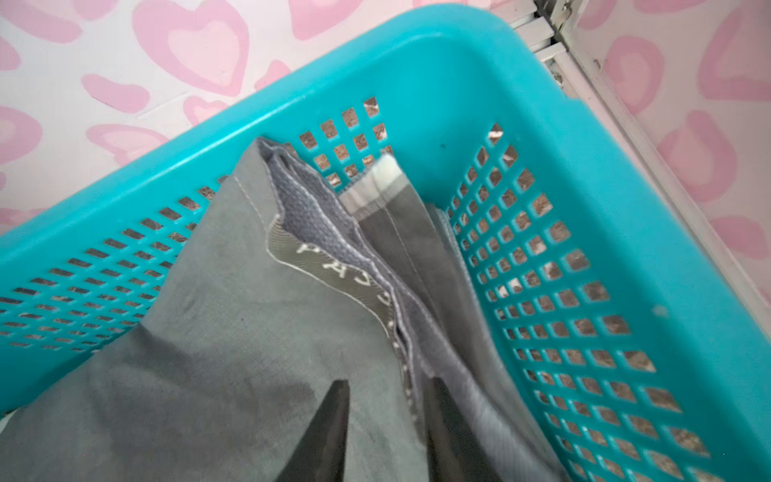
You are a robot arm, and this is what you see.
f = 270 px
> Find the distance between the teal basket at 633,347 and the camera. Measure in cm.
8.1 centimetres.
> vertical offset, wrist-cam image, gripper line to the teal basket
Measure in cm.
2.5 centimetres up.
> How far away from the viewer does the grey cloth at 194,402 sit? Measure in cm.
15.7 centimetres.
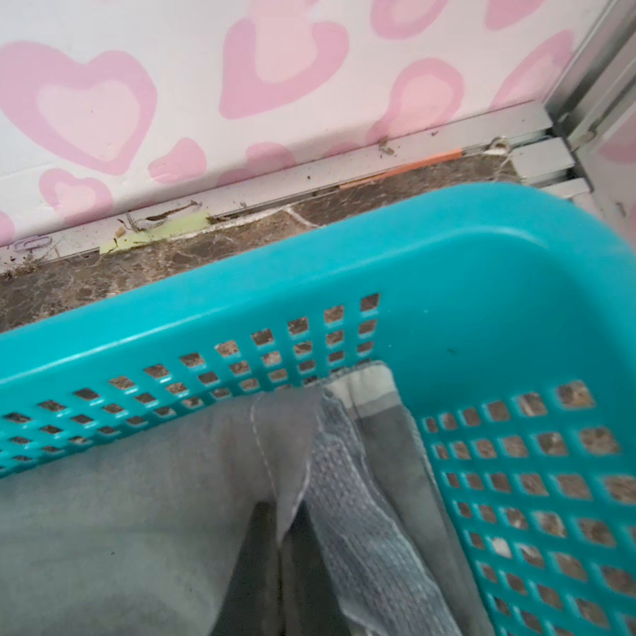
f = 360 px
> Find the distance between the teal basket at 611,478 and the camera. Measure in cm.
8.6 centimetres.
> vertical offset, wrist-cam image, gripper line to the teal basket
Measure in cm.
1.7 centimetres up.
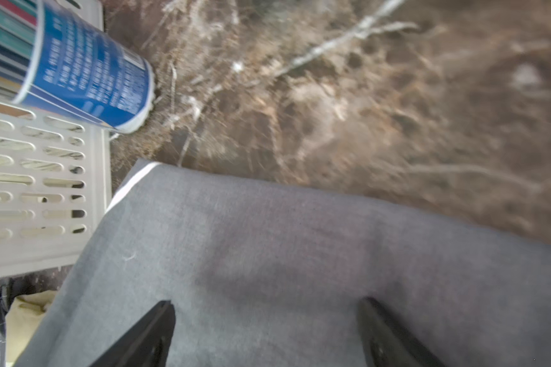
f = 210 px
> Find the distance between the basket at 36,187 and the camera. Measure in cm.
16.4 centimetres.
> vertical offset, wrist-cam image, gripper line to the grey cloth at 265,259
Measure in cm.
0.5 centimetres up.
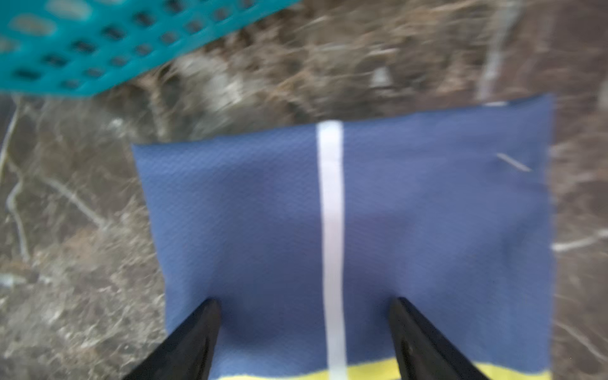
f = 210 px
> Find the distance between the teal basket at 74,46 and the camera. Measure in cm.
6.7 centimetres.
> vertical offset, wrist-cam image, gripper line to the teal basket
Measure in cm.
9.6 centimetres up.
